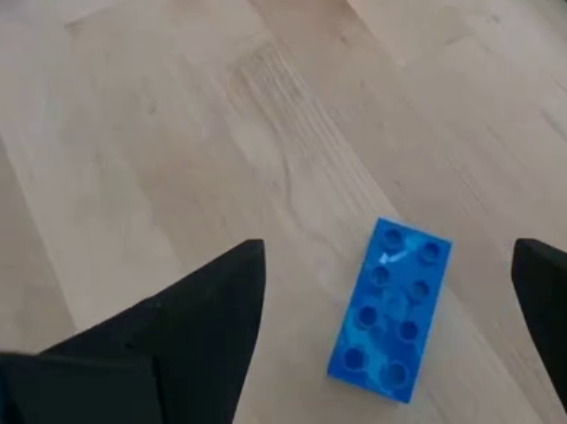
1. How wide is the blue block from the gripper's point of view? Measure in inches.
1.3 inches
2. Depth reading at the blue block? Measure in inches.
7.0 inches
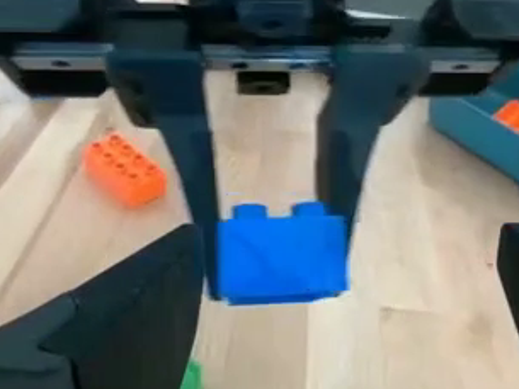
3. How wide is the brick from the gripper's point of view? Measure in inches.
0.9 inches
4. Depth reading at the brick? Measure in inches.
5.9 inches
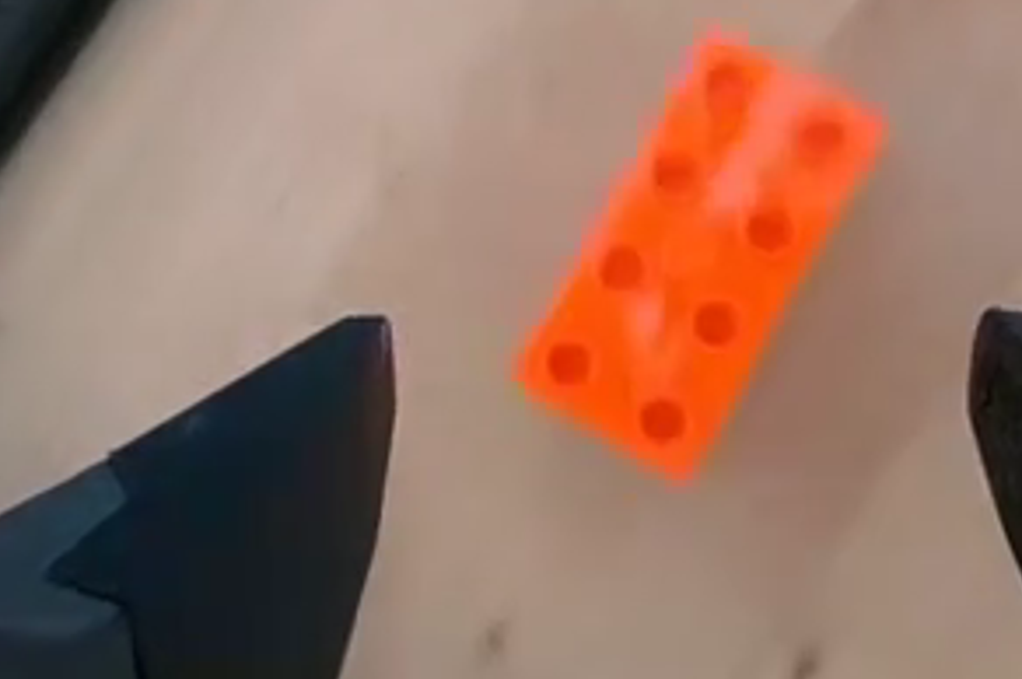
5. How wide is the orange block from the gripper's point of view? Measure in inches.
1.2 inches
6. Depth reading at the orange block? Measure in inches.
6.6 inches
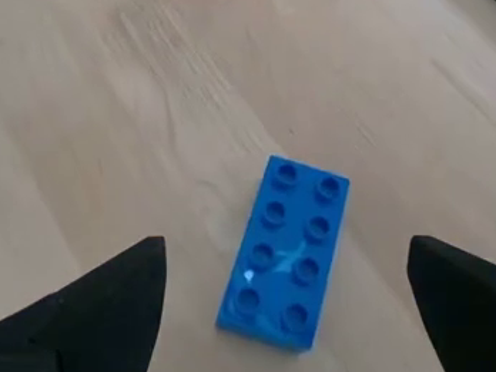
7. Depth reading at the blue block? Measure in inches.
6.2 inches
